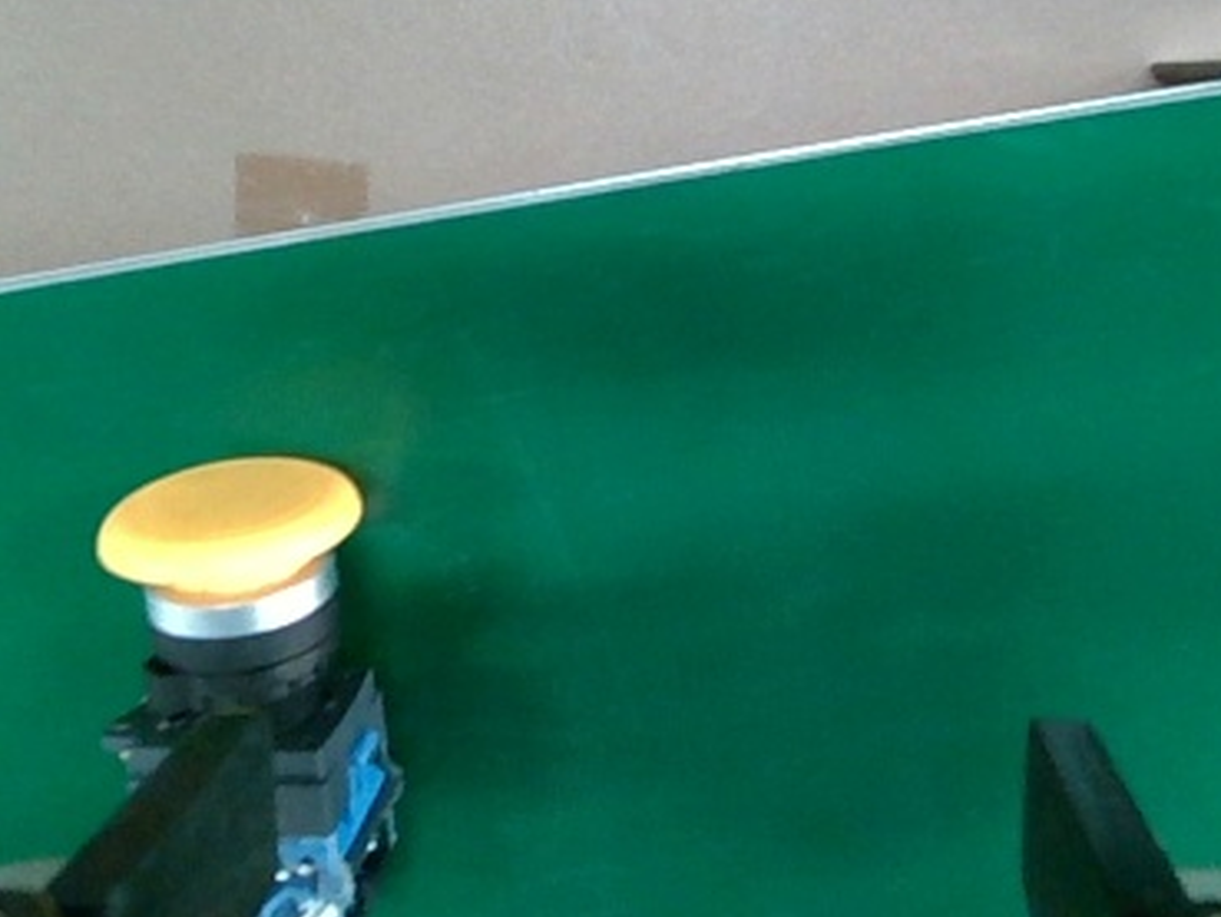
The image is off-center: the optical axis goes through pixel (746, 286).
Q1. so where's the yellow button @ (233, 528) relative to the camera? x, y, z please, in millimetres, axes x right, y down, z forward.
A1. (-80, 37, 198)

